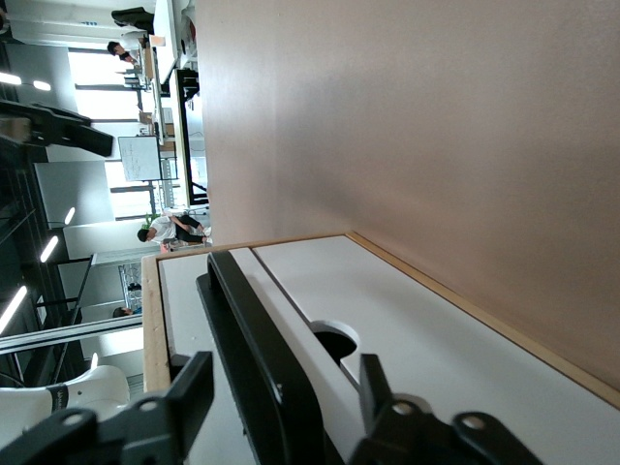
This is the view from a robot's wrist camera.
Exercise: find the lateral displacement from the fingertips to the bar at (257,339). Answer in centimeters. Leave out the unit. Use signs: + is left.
1.2

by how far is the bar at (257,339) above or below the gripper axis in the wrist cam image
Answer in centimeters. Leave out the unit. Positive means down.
-1.8

